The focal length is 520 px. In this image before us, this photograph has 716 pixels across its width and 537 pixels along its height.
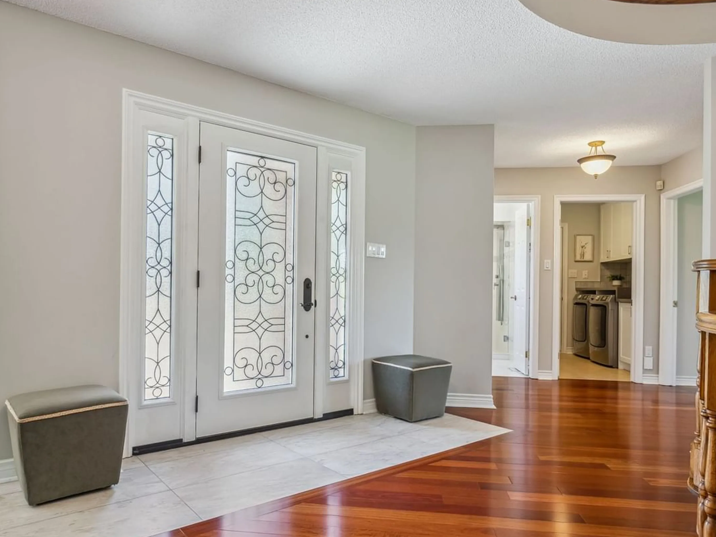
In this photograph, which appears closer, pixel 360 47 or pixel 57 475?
pixel 57 475

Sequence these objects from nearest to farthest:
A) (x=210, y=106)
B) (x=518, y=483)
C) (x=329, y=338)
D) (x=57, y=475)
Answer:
1. (x=57, y=475)
2. (x=518, y=483)
3. (x=210, y=106)
4. (x=329, y=338)

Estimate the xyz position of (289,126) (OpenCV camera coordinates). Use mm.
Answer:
(-489, -1012, 3673)

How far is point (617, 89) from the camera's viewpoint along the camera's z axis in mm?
3650

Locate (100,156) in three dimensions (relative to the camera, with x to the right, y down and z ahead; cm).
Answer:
(-143, -62, 281)

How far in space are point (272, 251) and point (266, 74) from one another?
3.89ft

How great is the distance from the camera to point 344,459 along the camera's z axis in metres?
3.03

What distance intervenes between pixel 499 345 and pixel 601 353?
4.43 ft

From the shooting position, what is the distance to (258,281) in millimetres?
3509

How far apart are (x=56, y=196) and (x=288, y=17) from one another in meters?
1.55

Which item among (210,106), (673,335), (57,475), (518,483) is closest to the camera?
(57,475)

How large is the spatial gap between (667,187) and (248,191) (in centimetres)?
463

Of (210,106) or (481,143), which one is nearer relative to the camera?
(210,106)

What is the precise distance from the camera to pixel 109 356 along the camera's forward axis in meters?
2.84

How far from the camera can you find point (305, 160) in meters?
3.76

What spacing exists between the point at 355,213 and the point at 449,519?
2387 mm

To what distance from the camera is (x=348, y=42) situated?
9.74 ft

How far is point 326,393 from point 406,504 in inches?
61.9

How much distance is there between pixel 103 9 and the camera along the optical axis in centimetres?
260

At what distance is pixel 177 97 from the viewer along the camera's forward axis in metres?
3.11

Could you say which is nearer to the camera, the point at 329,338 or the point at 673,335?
the point at 329,338

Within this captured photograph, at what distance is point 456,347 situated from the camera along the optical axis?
14.7 feet

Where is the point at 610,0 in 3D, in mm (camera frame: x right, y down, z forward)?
(1394, -1483, 2931)
